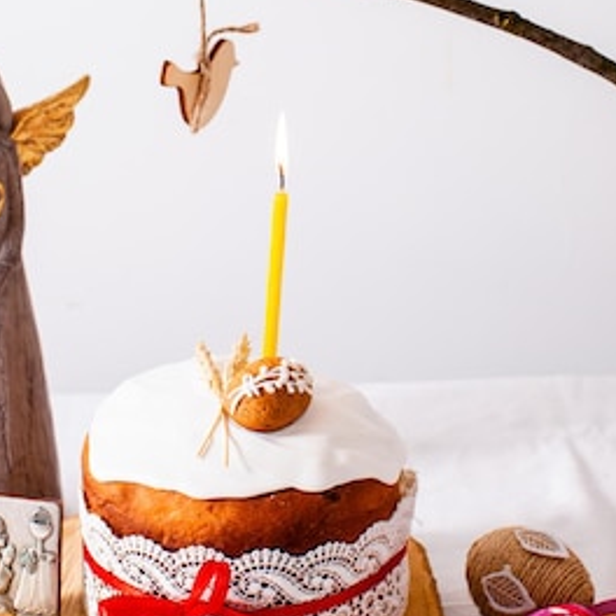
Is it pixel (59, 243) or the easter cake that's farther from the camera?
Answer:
Pixel (59, 243).
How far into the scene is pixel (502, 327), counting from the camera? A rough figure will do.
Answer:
5 feet.
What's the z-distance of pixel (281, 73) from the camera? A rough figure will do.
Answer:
5 feet.
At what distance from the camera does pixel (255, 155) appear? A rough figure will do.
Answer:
5 feet.
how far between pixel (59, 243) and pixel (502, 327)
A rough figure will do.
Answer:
1 foot.
